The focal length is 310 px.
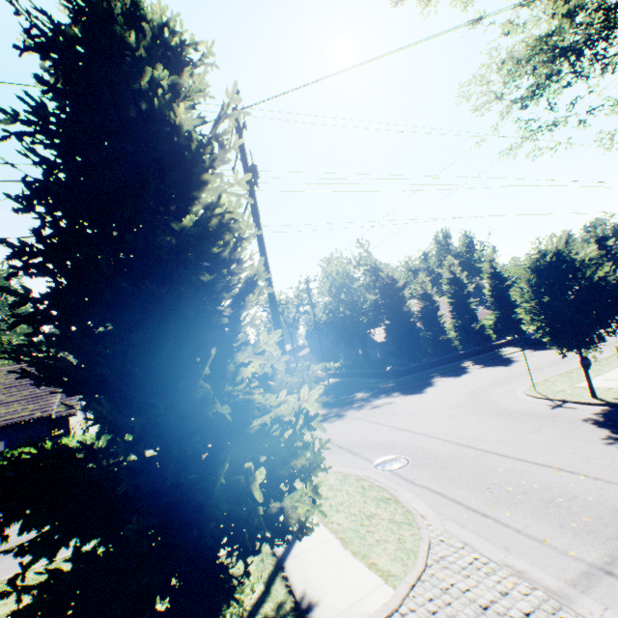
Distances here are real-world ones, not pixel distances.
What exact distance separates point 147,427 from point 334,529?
504 cm

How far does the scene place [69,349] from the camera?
4.57 metres

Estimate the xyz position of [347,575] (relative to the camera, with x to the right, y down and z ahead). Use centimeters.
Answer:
(66, 463, 538)

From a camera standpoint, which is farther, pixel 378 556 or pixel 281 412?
pixel 378 556

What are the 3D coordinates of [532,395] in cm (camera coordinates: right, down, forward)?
(981, 379, 1356)

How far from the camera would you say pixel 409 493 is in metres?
7.77

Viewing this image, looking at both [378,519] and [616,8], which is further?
[616,8]

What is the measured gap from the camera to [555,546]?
514cm

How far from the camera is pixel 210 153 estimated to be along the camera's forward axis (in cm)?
611

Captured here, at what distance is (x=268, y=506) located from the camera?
174 inches

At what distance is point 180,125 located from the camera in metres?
5.03

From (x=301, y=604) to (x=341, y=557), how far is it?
115cm

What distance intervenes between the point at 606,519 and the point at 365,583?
444 centimetres

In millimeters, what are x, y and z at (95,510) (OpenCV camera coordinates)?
(-2809, 2644, 4059)

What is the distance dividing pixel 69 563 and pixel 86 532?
20.2 feet

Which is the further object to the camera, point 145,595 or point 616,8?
point 616,8

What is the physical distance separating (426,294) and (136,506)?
103ft

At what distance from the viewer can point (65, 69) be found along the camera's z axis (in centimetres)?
427

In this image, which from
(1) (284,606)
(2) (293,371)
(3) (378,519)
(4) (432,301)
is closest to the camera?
(1) (284,606)

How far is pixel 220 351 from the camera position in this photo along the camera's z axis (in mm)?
4711

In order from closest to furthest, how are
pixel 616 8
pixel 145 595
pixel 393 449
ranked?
1. pixel 145 595
2. pixel 393 449
3. pixel 616 8

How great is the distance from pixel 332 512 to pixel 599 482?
19.1 feet

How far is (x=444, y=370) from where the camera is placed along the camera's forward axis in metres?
25.9
